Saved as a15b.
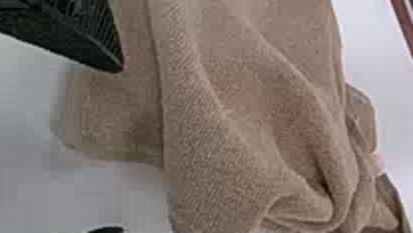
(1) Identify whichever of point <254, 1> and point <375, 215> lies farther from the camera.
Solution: My answer is point <375, 215>.
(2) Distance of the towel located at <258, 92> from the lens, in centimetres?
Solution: 28.2cm.
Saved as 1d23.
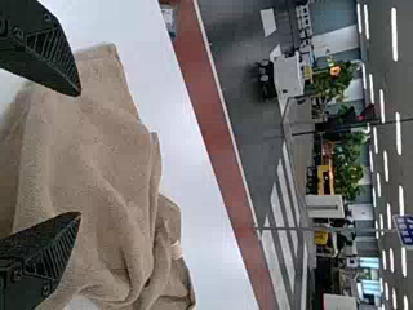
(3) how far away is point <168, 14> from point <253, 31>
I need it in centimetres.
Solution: Straight line: 359.8cm.
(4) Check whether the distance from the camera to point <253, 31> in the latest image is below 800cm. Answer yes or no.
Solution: Yes.
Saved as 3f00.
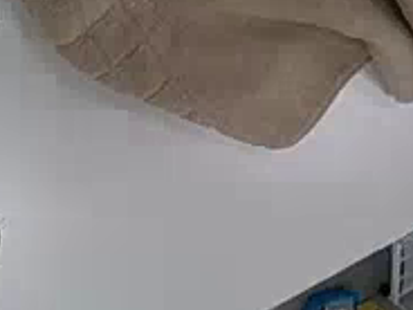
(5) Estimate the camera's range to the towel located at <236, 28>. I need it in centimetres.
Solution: 33.1cm from the camera.
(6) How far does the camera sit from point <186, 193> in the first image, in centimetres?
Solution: 23.3cm.
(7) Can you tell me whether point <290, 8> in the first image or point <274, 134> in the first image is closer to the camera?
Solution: I'd say point <274, 134> in the first image.
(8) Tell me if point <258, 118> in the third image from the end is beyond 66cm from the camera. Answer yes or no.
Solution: No.
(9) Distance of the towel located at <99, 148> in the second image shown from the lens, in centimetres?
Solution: I'd estimate 31.6cm.
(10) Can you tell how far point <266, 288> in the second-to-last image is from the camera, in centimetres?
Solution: 391.8cm or so.
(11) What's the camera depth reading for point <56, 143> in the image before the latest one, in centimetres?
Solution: 26.7cm from the camera.
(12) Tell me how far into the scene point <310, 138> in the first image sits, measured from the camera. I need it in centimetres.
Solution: Depth: 29.4cm.
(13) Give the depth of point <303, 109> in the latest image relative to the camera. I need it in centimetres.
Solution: Depth: 38.2cm.
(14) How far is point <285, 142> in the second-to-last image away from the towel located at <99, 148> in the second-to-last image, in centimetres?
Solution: It's about 653.2cm.
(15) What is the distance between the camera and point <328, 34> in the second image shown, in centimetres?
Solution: I'd estimate 1256.1cm.
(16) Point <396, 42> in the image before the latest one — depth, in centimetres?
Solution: It's roughly 706.2cm from the lens.
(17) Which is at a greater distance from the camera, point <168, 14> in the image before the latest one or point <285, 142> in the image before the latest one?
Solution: My answer is point <285, 142> in the image before the latest one.
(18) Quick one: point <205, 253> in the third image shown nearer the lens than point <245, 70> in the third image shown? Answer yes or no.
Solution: No.
